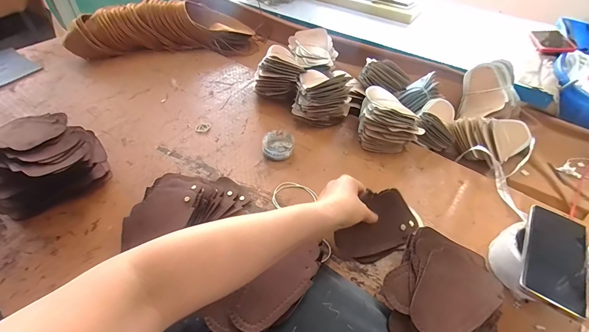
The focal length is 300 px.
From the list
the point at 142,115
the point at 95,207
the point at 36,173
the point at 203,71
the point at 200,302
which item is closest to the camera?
the point at 200,302

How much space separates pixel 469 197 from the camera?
58.0cm

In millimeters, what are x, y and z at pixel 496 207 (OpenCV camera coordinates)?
(366, 75, 564)

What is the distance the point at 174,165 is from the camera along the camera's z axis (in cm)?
58.5

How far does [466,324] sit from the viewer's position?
0.366m

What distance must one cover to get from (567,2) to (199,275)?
2.439 m

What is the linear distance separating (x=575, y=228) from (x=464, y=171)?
19.3cm

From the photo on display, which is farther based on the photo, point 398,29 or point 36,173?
point 398,29

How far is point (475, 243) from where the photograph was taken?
1.673 feet

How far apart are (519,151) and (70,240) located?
88.8cm

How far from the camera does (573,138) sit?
72.4 cm

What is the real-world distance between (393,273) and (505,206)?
295mm

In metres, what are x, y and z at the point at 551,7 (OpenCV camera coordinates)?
(1.498, -0.928, 1.816)

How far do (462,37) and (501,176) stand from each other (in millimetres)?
532

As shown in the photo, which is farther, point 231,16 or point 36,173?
point 231,16

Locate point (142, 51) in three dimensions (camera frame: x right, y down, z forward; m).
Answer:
(-0.443, -0.331, 0.874)

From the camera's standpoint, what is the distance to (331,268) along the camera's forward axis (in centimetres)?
45.2

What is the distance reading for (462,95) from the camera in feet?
2.523

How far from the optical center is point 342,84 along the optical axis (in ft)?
2.137

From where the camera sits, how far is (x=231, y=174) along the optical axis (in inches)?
22.80

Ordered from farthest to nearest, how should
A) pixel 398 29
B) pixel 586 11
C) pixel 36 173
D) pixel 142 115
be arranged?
1. pixel 586 11
2. pixel 398 29
3. pixel 142 115
4. pixel 36 173

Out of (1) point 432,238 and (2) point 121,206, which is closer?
(1) point 432,238

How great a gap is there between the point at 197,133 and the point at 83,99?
0.968ft
